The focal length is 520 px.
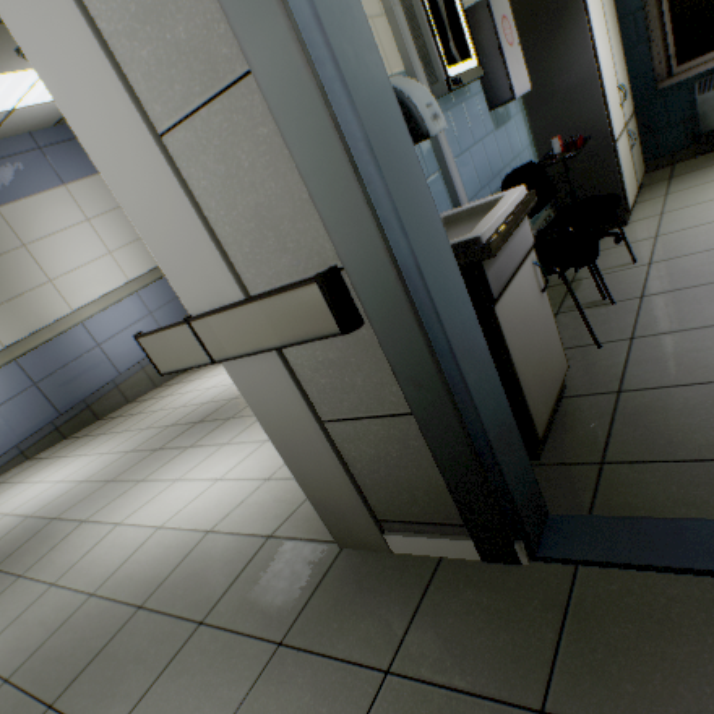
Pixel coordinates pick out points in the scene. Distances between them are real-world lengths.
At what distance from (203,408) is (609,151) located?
447 cm

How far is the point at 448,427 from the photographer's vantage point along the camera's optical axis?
1.52 m

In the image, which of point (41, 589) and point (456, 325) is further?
point (41, 589)

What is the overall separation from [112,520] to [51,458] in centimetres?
331

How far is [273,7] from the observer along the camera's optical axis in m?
1.17

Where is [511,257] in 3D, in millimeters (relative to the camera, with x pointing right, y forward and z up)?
(606, 2041, 377)

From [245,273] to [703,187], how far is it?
420cm

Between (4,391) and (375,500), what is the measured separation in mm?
6462

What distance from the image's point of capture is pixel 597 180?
4.15 metres

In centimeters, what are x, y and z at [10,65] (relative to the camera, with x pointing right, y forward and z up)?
(-319, 533, 265)

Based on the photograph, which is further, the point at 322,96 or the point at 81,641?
the point at 81,641

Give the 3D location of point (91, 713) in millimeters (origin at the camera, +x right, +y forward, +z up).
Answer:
(-1051, 1973, -1418)

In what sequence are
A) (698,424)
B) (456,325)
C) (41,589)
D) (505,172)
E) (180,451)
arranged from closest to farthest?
(456,325) < (698,424) < (41,589) < (505,172) < (180,451)

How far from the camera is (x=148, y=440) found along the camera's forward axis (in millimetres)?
5281

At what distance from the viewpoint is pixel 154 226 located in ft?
5.56

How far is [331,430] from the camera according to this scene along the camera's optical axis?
6.03 feet

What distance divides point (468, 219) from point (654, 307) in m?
1.33

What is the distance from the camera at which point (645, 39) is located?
486cm

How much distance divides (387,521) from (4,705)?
6.45ft

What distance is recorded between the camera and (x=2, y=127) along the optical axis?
22.3ft

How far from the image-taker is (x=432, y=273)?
137 cm

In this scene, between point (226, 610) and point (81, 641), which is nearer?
point (226, 610)

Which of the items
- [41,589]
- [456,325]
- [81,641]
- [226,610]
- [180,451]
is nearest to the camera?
[456,325]
